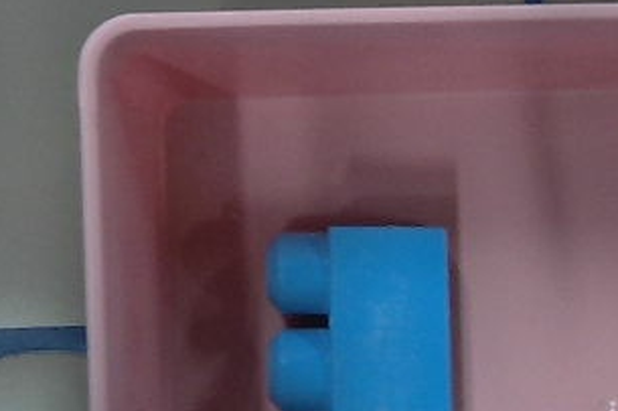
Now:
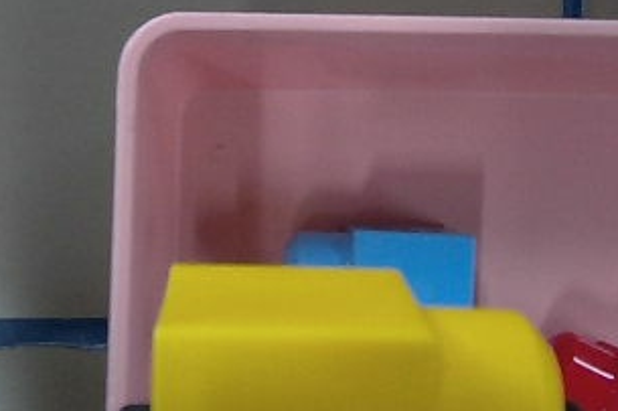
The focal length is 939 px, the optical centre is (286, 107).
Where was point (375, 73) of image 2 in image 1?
[342, 77]
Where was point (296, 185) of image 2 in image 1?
[277, 187]
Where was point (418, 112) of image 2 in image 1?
[389, 113]
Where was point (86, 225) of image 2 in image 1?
[79, 235]
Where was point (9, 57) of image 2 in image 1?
[0, 80]
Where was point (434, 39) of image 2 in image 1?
[384, 41]
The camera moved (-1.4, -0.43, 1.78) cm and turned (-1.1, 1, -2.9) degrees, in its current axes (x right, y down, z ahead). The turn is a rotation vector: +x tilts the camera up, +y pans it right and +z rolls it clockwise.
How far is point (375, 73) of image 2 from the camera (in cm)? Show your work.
Match in image 1: (342, 77)
Lens distortion: small
Corrected for the turn = (342, 77) rotated by (1.1, -1, 2.9) degrees = (328, 61)
Disparity in x = 328 - 375 = -47 px
Pixels from centre = 328 - 286 = 42 px
Depth = (focal length * move right - pixels from centre * move ahead) / disparity = (939 * (-1.4) - 42 * 1.78) / (-47) = (-1314.6 - 74.76) / (-47) = -1389.36 / (-47) = 29.6 cm
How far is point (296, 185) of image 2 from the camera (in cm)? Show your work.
Match in image 1: (277, 187)
Lens distortion: small
Corrected for the turn = (277, 187) rotated by (1.1, -1, 2.9) degrees = (257, 168)
Disparity in x = 257 - 296 = -39 px
Pixels from centre = 257 - 286 = -29 px
Depth = (focal length * move right - pixels from centre * move ahead) / disparity = (939 * (-1.4) - (-29) * 1.78) / (-39) = (-1314.6 - (-51.62)) / (-39) = -1262.98 / (-39) = 32.4 cm
